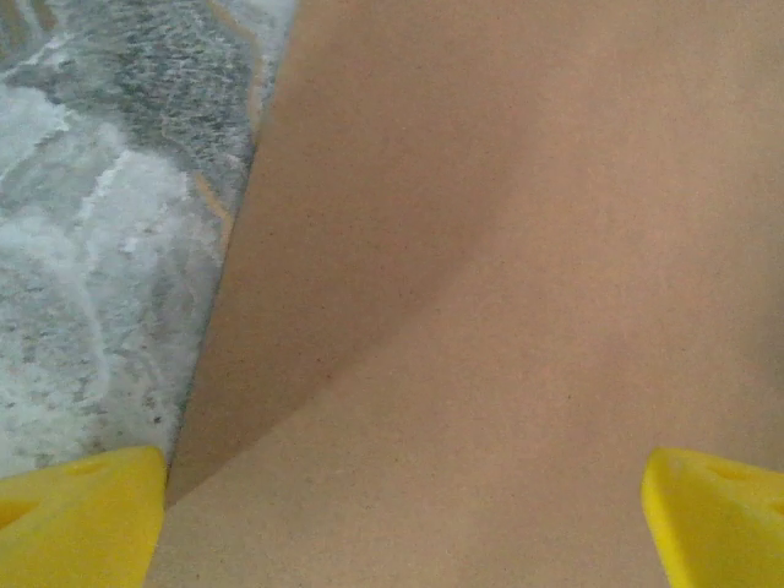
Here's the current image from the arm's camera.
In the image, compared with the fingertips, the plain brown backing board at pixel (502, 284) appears higher.
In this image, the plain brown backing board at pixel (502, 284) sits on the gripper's right.
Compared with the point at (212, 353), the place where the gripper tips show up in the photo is lower.
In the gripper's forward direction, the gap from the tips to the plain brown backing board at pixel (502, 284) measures 5 cm.
